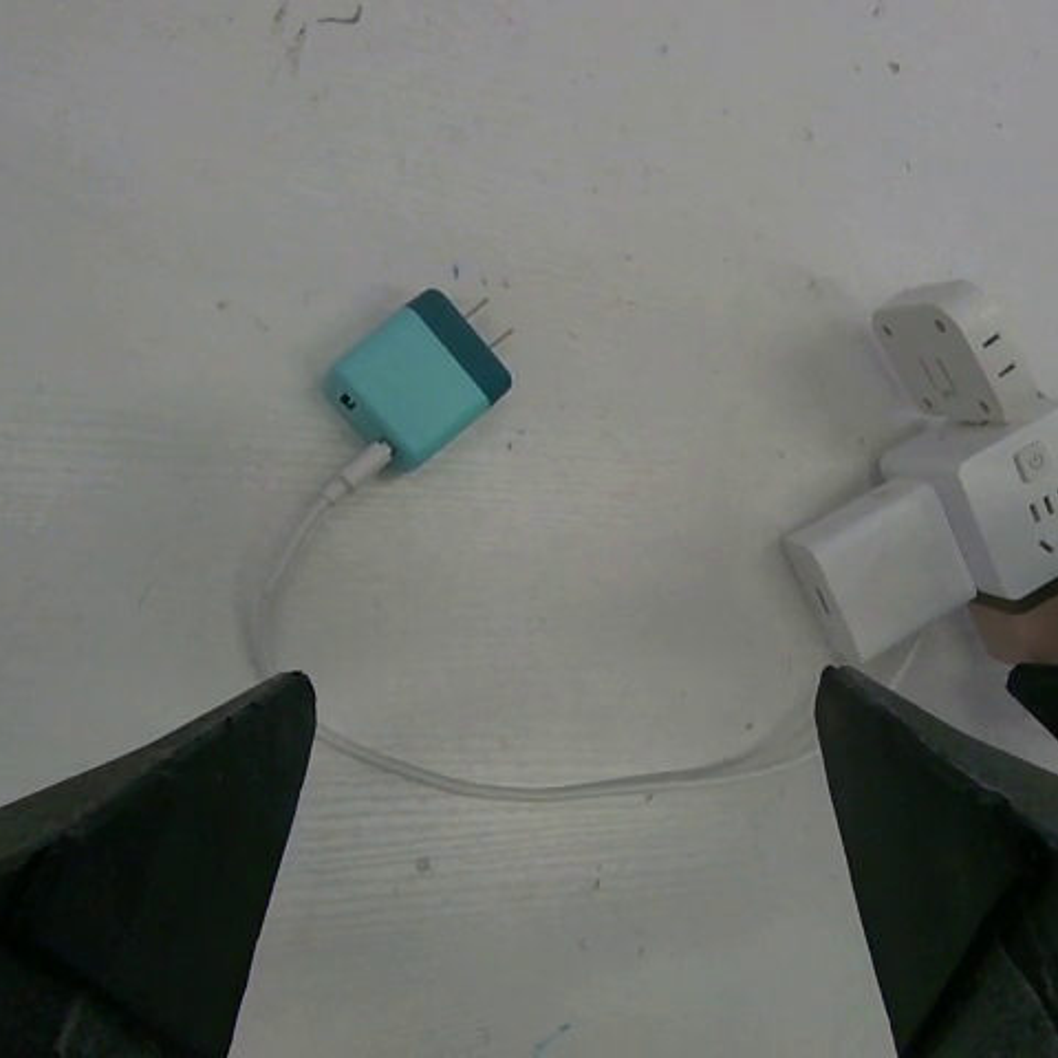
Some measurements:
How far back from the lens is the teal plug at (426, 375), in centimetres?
26.4 cm
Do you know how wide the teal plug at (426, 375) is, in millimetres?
48 mm
